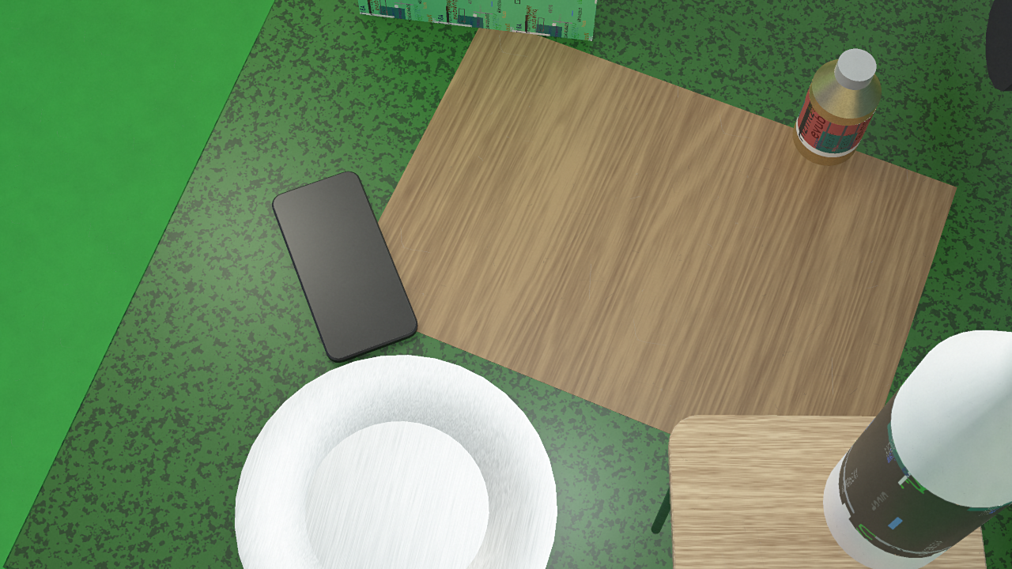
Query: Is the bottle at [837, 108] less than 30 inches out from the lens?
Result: Nope
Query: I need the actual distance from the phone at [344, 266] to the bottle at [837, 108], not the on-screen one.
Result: approx 16.4 inches
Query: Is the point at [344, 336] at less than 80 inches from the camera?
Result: Yep
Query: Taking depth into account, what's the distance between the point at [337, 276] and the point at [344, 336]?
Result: 2.1 inches or so.
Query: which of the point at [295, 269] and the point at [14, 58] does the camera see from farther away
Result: The point at [14, 58], by depth.
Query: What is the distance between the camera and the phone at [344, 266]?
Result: Maybe 43.7 inches.
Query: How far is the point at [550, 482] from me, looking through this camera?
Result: The camera is 40.7 inches from the point at [550, 482].
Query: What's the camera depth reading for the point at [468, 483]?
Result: Its depth is about 41.1 inches.
